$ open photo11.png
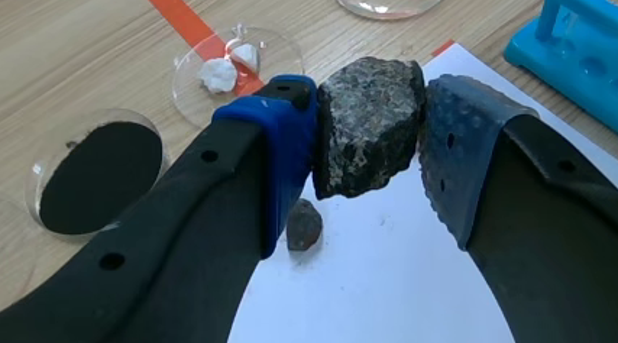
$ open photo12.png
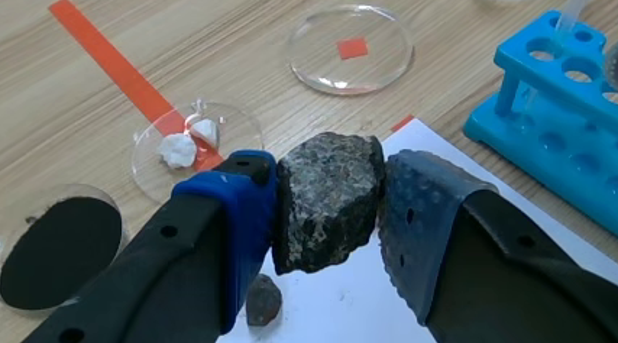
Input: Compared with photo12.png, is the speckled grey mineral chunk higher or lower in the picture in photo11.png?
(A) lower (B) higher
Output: (B)
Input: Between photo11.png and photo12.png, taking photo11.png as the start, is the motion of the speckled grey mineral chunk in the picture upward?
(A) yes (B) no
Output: (B)
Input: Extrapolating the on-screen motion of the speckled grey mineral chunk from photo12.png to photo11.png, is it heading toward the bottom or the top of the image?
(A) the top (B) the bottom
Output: (A)
